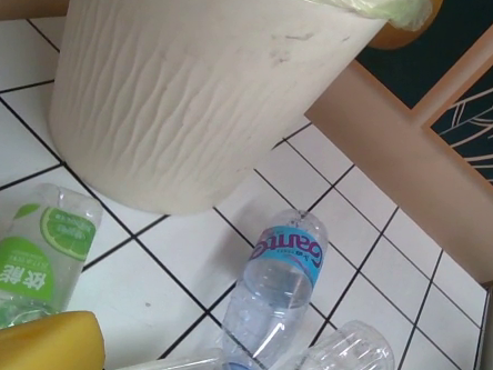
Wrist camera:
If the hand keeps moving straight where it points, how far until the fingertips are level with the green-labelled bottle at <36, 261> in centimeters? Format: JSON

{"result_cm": 16.9}

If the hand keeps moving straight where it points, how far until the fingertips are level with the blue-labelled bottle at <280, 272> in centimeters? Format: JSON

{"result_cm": 25.3}

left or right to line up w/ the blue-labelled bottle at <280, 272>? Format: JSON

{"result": "left"}

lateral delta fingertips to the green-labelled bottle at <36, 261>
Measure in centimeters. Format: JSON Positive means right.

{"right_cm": -19.0}

